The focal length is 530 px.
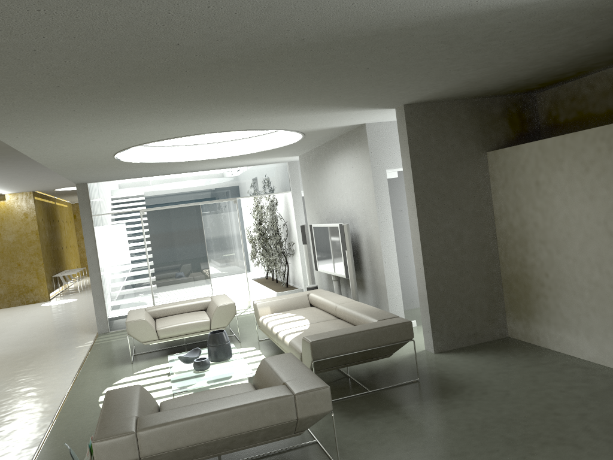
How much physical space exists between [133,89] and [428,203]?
334 cm

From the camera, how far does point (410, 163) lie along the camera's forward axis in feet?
18.6

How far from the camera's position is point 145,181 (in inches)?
383

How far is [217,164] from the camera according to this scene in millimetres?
9240

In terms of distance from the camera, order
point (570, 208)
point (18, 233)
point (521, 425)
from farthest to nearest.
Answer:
point (18, 233) → point (570, 208) → point (521, 425)

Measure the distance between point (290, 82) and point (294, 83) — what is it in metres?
0.06

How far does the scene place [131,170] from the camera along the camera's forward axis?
332 inches

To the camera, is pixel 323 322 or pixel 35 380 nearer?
pixel 323 322

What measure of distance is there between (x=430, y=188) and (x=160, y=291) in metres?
5.90

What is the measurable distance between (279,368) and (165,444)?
1.06 meters

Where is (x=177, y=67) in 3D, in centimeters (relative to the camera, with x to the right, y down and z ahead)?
(-79, -99, 324)

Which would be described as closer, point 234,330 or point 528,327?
point 528,327

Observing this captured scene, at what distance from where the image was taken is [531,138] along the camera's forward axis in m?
6.10

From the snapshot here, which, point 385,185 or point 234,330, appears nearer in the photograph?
point 385,185

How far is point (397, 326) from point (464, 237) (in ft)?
5.02

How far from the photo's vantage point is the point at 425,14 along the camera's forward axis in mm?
2875

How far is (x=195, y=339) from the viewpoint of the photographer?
8036 mm

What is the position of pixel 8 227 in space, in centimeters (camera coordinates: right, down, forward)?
(-871, -6, 1549)

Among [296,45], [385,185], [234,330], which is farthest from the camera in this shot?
[234,330]

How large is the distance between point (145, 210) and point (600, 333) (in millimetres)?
7530

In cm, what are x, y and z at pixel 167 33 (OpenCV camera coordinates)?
(-69, -98, 264)

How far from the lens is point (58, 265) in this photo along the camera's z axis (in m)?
18.2

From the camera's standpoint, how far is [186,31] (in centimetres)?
265
